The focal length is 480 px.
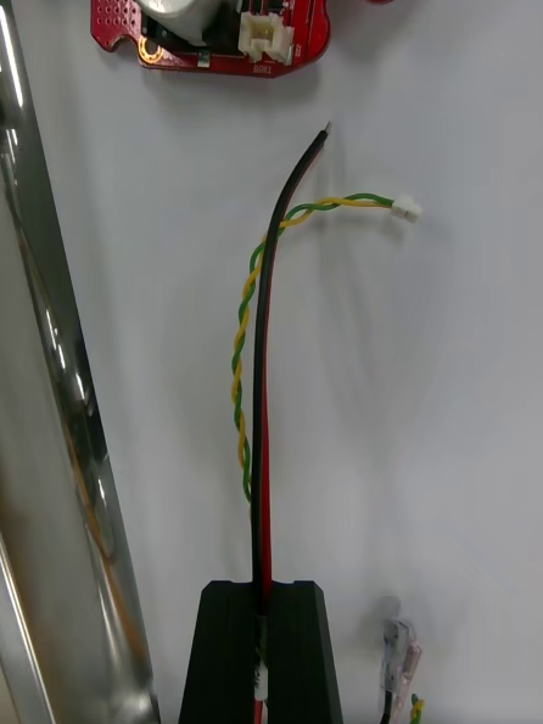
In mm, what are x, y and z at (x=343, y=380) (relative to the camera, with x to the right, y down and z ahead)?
(18, 5, 120)

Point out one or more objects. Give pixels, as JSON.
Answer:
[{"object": "twisted yellow-and-green cable", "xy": [238, 387]}, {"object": "black-and-red cable", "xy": [259, 399]}]

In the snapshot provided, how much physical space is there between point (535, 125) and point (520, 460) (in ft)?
0.25

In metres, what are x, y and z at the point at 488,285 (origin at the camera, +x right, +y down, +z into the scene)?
(0.049, -0.017, 0.110)

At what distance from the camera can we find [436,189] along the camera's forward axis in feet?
0.34

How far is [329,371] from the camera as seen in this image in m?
0.12

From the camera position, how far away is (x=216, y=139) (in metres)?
0.11

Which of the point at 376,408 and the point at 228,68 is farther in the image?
the point at 376,408

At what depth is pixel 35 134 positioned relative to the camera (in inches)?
4.34

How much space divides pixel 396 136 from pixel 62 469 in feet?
0.38

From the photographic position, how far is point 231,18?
8.5 centimetres

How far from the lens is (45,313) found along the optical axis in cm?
12.0

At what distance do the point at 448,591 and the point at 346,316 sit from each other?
0.278 feet

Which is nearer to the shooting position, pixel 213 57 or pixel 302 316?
pixel 213 57

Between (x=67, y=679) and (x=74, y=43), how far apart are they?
0.16 meters

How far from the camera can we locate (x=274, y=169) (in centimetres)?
10.8

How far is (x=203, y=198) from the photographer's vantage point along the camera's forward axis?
11.1 cm

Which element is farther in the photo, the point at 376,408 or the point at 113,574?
the point at 113,574
